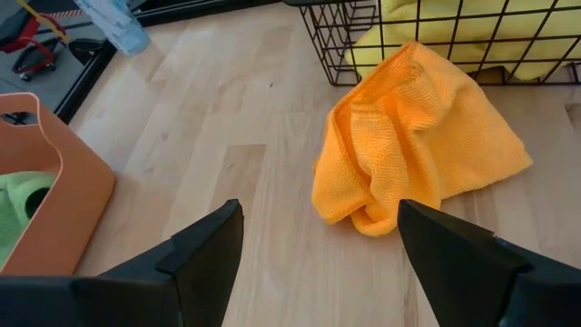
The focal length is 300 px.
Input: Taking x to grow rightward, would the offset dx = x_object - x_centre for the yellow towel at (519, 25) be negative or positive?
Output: positive
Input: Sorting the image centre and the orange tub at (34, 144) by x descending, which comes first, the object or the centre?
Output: the centre
